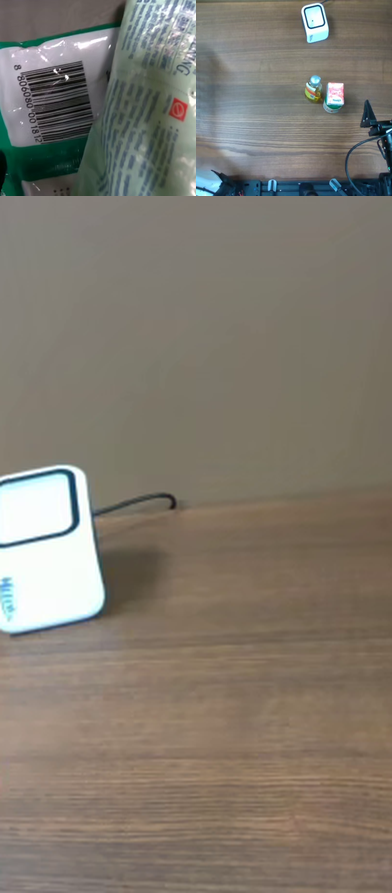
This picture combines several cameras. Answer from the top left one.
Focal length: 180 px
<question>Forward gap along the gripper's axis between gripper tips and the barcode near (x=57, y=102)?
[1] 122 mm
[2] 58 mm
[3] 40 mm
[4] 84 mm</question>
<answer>[3] 40 mm</answer>
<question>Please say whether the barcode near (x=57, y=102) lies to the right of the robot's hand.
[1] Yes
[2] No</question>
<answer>[2] No</answer>
